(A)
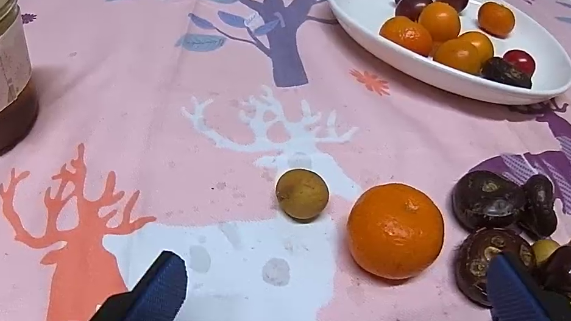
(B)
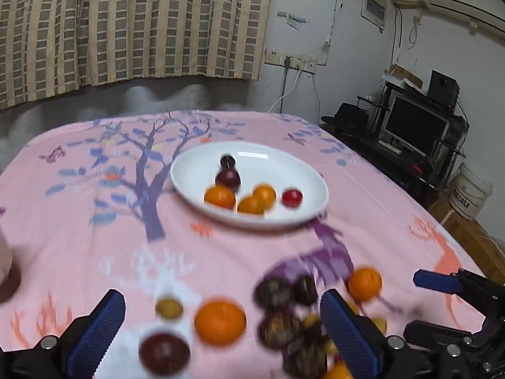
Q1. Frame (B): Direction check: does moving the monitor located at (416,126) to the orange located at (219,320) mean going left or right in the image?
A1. left

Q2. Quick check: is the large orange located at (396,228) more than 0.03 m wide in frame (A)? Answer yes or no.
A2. Yes

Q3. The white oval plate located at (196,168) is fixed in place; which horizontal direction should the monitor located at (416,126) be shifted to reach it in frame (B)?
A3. left

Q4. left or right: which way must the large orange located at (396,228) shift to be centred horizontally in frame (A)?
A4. left

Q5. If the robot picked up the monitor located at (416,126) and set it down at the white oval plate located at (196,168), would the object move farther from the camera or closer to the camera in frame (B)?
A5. closer

